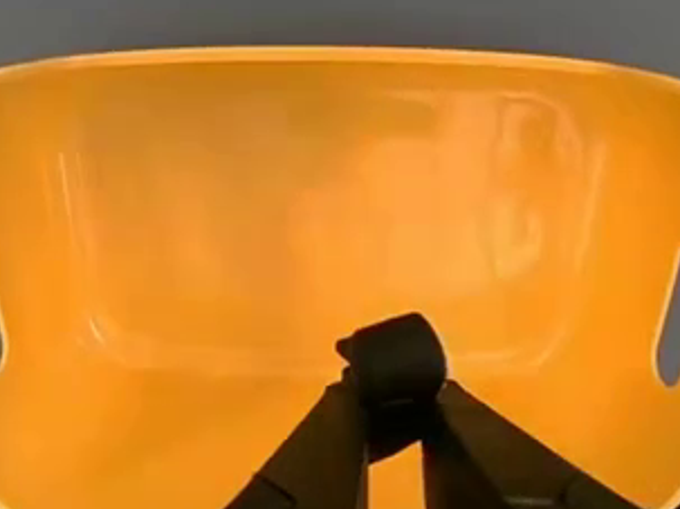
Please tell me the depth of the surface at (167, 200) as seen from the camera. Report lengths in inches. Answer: 7.3 in
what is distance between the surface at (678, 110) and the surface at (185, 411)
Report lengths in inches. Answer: 5.4 in
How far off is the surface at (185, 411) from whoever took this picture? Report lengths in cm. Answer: 19.3 cm
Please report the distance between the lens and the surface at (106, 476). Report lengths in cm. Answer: 17.2 cm
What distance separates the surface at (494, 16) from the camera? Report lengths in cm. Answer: 16.8 cm
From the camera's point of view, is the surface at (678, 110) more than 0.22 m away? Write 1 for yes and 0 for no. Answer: 0
